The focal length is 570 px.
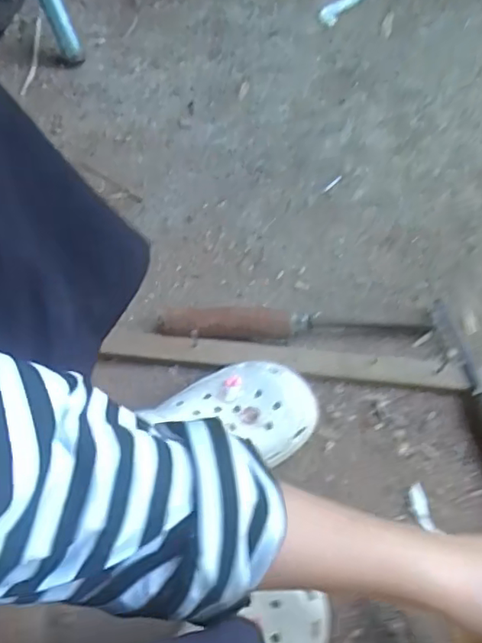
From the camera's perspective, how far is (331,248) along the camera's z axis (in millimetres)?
614

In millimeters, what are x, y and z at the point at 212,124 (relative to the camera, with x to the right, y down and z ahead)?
(-32, -240, 704)

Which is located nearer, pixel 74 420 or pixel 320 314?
pixel 74 420

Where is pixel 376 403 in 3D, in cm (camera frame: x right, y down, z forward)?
(13.0, 7.9, 53.5)

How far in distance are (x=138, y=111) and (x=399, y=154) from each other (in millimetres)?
328

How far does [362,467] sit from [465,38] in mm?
587

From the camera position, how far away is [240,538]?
255mm

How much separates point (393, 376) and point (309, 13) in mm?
541

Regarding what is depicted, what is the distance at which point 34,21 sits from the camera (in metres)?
0.817

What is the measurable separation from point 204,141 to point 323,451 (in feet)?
1.295

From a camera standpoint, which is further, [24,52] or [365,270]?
[24,52]

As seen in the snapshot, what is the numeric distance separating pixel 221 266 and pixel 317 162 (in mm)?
178

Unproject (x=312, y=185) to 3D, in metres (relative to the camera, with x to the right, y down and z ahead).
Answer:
(0.084, -0.158, 0.659)

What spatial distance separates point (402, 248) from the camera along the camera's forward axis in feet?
1.996

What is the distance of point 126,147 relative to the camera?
2.339 ft

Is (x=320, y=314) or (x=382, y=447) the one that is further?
(x=320, y=314)

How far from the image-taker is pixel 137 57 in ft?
2.539

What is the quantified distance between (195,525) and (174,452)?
37mm

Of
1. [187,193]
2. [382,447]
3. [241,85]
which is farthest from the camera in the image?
[241,85]

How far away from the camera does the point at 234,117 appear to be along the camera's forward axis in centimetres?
70.6

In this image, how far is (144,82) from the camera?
0.754 m

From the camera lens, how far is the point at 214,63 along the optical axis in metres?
0.760

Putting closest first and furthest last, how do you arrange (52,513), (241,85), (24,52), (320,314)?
(52,513), (320,314), (241,85), (24,52)
